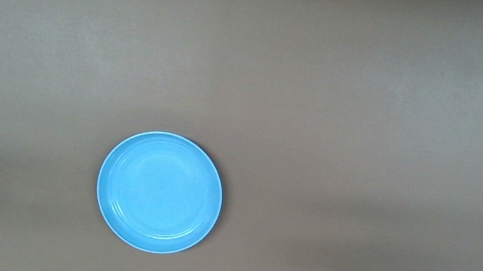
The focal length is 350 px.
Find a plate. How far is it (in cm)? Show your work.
Position in the image: (159, 190)
Opposite edges: (97, 192), (221, 192)
Apparent size = 221 - 97 = 124 px
Physical size ≈ 19.8 cm
Depth = focal length × physical size / apparent size = 350 × 19.8 / 124 = 55.9 cm
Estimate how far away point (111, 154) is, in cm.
53.3
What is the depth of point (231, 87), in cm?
53.2
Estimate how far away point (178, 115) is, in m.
0.541
